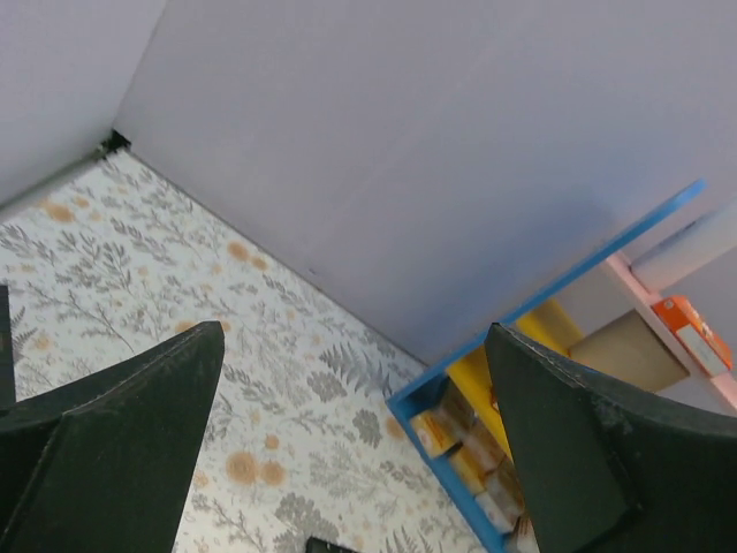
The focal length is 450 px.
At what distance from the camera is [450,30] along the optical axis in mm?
597

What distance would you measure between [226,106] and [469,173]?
1.283 feet

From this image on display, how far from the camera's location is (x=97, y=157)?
70.7 cm

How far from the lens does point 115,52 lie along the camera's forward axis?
1.923ft

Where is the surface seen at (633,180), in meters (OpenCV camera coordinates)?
(0.413, -0.151, 0.672)

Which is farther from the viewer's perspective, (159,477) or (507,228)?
(507,228)

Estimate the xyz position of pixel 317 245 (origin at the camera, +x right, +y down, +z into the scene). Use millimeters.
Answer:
(-76, -63, 816)

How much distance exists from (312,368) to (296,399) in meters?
0.070

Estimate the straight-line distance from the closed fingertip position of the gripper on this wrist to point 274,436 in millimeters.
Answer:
476

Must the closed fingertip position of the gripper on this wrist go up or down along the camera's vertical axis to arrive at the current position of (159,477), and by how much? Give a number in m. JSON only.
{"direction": "down", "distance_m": 0.028}

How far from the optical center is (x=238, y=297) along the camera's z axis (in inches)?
27.02

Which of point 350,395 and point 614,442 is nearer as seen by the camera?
point 614,442

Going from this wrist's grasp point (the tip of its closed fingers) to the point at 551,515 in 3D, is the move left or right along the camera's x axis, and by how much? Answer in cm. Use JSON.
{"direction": "right", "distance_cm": 4.5}

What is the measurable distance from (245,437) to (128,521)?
1.605 feet

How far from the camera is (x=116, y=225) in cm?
61.8

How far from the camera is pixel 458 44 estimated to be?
23.80 inches

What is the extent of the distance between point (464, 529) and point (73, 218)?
71.9cm

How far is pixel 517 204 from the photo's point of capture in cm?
72.1

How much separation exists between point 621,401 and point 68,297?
1.881 ft

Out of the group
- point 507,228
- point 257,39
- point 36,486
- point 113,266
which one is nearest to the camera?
point 36,486

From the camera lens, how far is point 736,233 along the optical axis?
0.543 meters

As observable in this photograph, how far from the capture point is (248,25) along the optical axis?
24.65 inches

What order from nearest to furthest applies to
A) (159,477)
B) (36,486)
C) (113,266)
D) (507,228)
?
(36,486) → (159,477) → (113,266) → (507,228)

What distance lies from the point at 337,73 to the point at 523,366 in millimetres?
623

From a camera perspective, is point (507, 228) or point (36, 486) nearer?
point (36, 486)

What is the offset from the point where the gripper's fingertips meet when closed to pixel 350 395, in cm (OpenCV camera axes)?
(-1.3, 16.3, 56.4)

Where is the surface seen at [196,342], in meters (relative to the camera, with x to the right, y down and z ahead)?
(-0.046, 0.018, 0.128)
